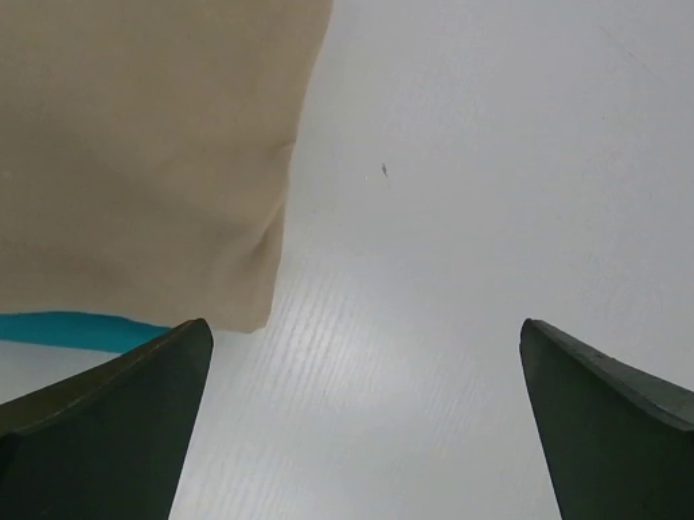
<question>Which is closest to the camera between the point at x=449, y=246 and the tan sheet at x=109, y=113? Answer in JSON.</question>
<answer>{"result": "tan sheet at x=109, y=113"}</answer>
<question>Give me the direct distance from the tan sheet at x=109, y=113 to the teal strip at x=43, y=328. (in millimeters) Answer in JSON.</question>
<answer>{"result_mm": 97}</answer>
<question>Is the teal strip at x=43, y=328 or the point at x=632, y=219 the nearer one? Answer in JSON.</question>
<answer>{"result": "teal strip at x=43, y=328"}</answer>
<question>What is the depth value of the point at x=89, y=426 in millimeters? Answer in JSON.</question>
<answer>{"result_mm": 88}</answer>
